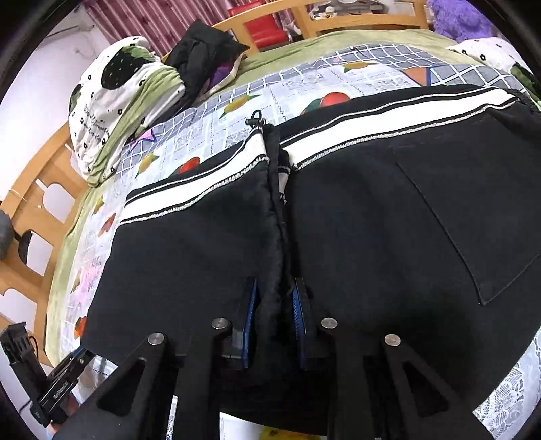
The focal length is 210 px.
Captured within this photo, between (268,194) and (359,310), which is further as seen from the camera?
(268,194)

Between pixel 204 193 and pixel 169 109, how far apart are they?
512 mm

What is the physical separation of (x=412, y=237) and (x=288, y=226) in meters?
0.093

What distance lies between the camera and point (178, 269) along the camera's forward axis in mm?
183

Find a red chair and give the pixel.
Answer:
(266,26)

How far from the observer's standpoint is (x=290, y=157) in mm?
200

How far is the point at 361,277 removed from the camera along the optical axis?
0.119 meters

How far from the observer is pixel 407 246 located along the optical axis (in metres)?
0.113

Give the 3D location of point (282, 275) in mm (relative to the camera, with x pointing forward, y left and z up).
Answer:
(137, -5, -30)

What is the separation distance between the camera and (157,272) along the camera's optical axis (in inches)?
7.38

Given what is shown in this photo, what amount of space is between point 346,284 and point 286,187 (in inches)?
3.88

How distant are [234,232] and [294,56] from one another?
0.666 m

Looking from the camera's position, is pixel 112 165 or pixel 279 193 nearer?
pixel 279 193

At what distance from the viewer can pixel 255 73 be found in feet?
1.709

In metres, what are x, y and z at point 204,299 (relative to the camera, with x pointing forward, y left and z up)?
(0.160, 0.059, -0.057)

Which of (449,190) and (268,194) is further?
(268,194)

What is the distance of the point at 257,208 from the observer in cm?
17.7

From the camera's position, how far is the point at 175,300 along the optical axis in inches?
6.55
